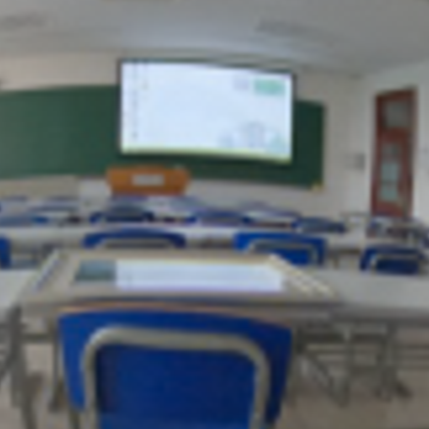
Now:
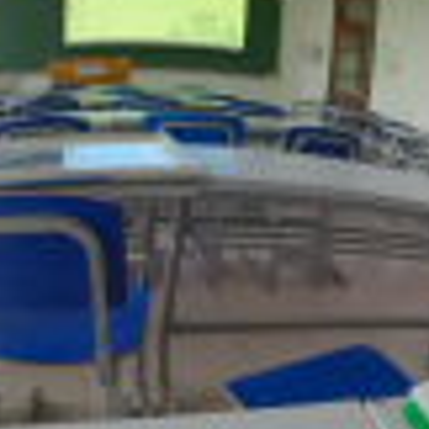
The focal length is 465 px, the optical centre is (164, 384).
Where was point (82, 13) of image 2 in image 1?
[136, 119]
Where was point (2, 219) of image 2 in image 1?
[179, 334]
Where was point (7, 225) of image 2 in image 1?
[184, 339]
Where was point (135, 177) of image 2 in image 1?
[278, 300]
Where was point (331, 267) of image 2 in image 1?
[395, 380]
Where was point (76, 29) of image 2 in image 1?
[131, 135]
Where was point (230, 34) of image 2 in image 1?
[277, 144]
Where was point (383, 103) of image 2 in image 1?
[425, 209]
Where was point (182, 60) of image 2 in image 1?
[233, 172]
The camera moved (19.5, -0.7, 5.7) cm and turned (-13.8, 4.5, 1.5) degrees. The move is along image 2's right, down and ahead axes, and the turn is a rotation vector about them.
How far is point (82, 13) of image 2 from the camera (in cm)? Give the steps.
In image 1: (136, 119)
Lens distortion: too large to triangulate
Depth ≈ 456.9 cm
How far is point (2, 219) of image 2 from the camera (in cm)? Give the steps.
In image 1: (179, 334)
Lens distortion: too large to triangulate
Depth ≈ 60.3 cm
